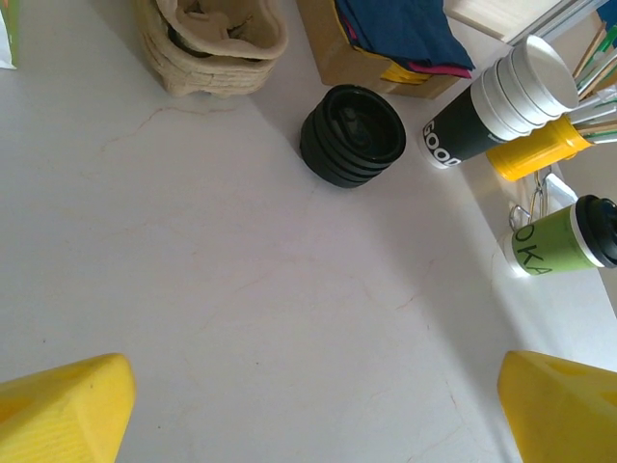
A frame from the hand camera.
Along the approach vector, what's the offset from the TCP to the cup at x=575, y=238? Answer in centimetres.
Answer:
about 31.2 centimetres
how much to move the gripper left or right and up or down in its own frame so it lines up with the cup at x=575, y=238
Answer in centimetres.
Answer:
right 29.7 centimetres and down 12.0 centimetres
